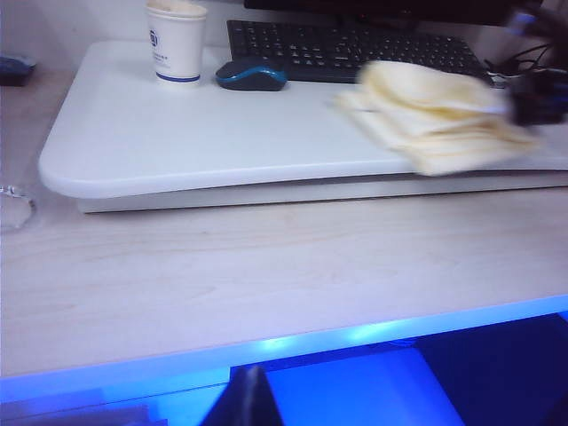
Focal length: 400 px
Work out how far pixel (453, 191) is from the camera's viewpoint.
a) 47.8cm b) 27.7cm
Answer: a) 47.8cm
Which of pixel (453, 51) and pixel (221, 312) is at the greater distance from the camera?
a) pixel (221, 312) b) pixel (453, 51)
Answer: b) pixel (453, 51)
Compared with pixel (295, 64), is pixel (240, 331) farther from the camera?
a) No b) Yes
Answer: a) No
